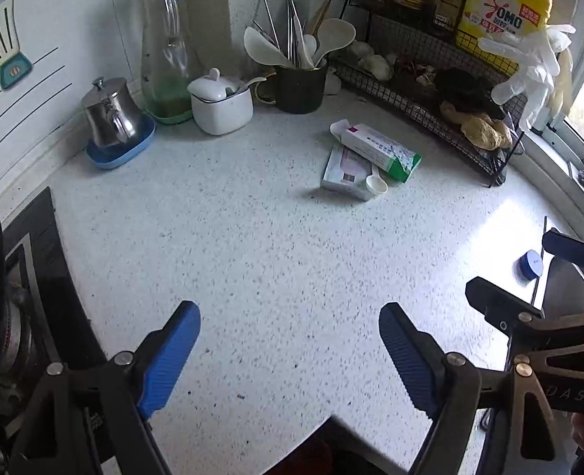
Prompt: depth of the small white plastic spoon located at (376, 183)
Response: 315 mm

Prompt: Can you tell how far the speckled counter located at (266, 252) is from the camera?
Response: 272 mm

Prompt: For this image, determine the depth of the flat white packet located at (344, 171).
Response: 329 mm

Prompt: How long would a straight line from the small white plastic spoon located at (376, 183) to the speckled counter located at (266, 252) be?
Response: 161 mm

Prompt: Estimate the extra distance from the camera to the spot at (334, 139) compared with the spot at (260, 413).
Response: 177 mm

Prompt: Give me the depth of the spot at (136, 80).
Response: 357 mm

